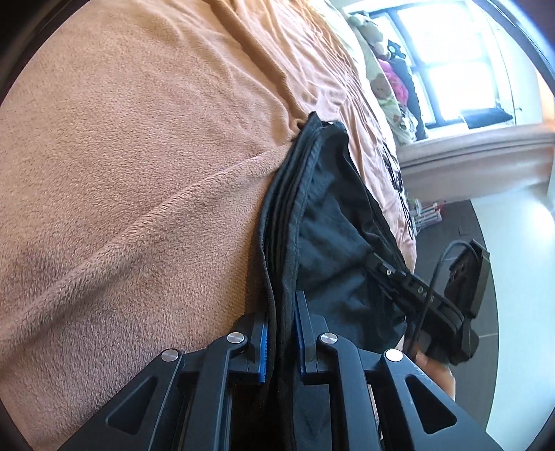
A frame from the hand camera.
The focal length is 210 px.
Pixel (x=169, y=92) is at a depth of 4in.
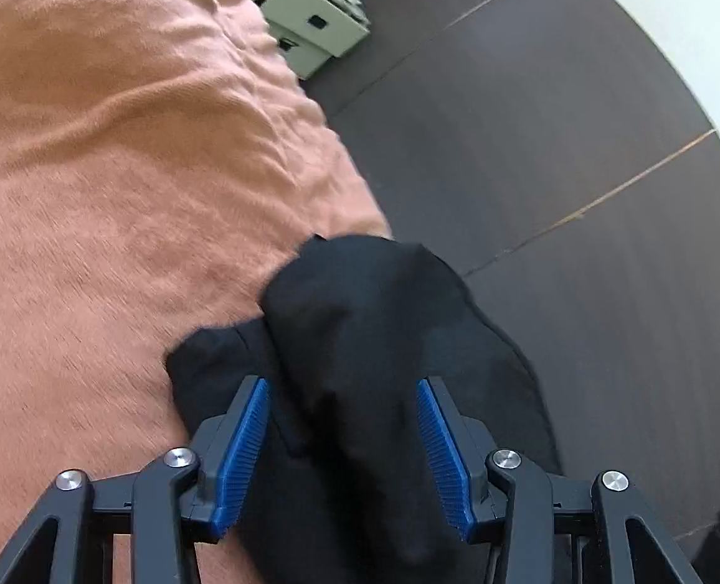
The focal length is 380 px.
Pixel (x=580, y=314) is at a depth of 37in.
